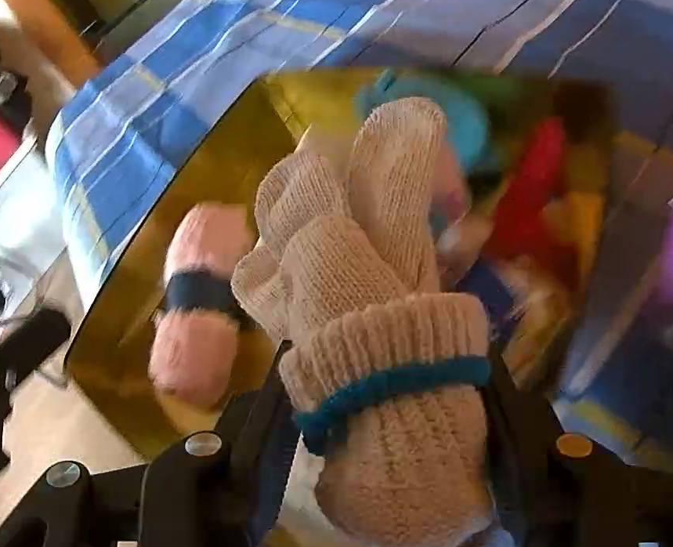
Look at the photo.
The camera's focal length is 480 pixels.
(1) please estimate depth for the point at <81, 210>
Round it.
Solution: The depth is 19 in.
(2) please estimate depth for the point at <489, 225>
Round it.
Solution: The depth is 9 in.
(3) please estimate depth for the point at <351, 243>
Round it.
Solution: The depth is 4 in.
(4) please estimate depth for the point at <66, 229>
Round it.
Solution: The depth is 20 in.
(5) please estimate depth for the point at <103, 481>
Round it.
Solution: The depth is 3 in.
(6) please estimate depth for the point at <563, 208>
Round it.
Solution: The depth is 9 in.
